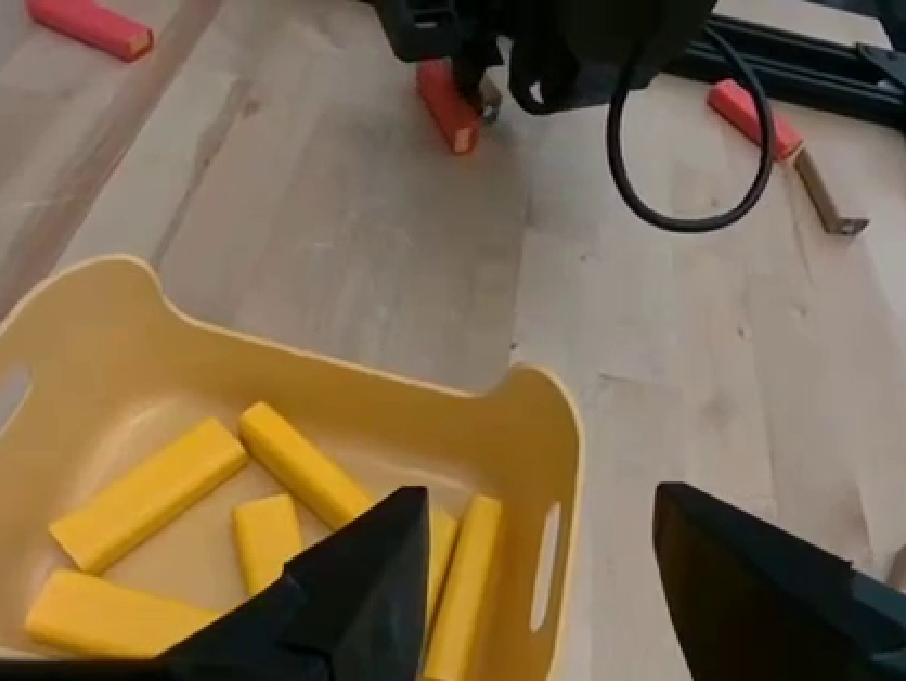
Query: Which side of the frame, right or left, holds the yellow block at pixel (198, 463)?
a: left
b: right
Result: a
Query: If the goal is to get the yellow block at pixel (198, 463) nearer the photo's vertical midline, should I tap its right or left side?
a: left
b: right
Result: a
